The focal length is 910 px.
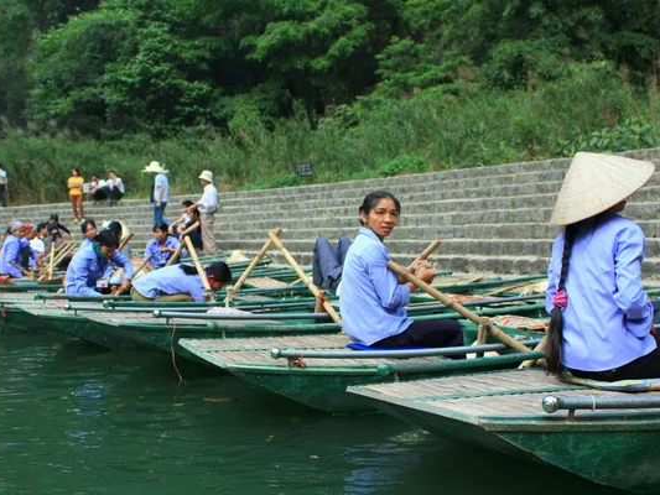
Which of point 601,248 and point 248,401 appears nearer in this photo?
point 601,248

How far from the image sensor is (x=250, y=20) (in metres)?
23.7

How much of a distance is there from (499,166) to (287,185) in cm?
604

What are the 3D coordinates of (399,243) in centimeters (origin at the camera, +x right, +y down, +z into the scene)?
(86, -5, 1121)

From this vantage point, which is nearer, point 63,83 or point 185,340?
point 185,340

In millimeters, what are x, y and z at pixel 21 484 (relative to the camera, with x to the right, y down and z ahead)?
(-1492, 1148, 4366)

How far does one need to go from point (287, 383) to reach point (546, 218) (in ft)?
18.1

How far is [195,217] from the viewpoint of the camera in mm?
12877

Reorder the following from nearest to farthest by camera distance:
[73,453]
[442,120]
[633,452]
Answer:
[633,452], [73,453], [442,120]

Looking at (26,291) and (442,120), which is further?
(442,120)

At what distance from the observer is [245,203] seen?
16015mm

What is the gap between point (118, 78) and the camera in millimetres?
24965

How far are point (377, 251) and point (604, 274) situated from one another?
1.36 meters

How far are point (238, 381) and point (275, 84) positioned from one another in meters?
18.3

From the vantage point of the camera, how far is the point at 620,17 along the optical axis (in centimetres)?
1813

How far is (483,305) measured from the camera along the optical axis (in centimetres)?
676

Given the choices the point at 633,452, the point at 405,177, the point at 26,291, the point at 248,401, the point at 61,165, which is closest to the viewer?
the point at 633,452

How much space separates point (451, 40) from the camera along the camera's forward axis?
20.1 meters

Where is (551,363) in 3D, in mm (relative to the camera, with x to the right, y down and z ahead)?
(953, 498, 3904)

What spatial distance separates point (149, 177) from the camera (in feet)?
71.7

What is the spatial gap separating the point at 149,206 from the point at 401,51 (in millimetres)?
7186

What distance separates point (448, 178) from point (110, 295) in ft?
17.8

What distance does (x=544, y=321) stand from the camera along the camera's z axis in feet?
19.0
